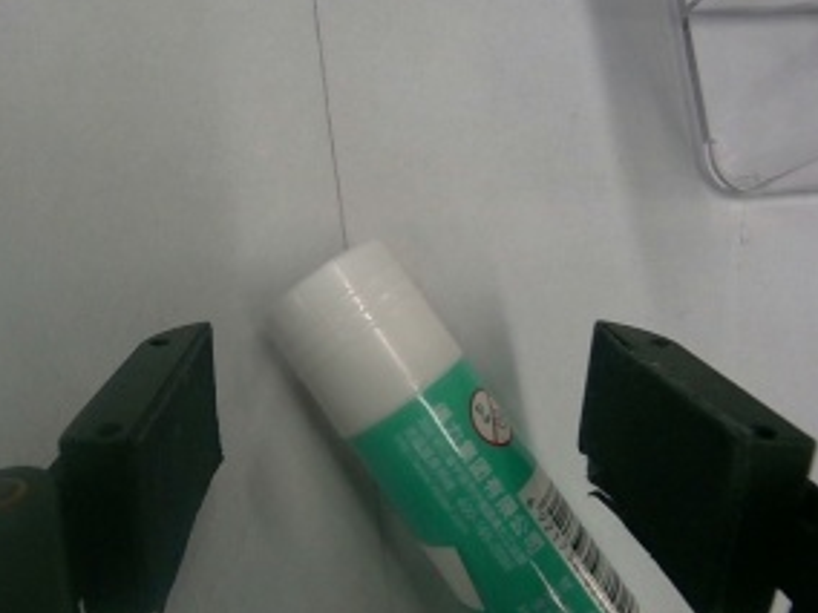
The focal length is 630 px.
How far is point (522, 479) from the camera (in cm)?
9.9
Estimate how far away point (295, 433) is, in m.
0.121
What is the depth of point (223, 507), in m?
0.118
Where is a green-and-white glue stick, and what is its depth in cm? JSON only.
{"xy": [364, 341], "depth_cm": 9.9}
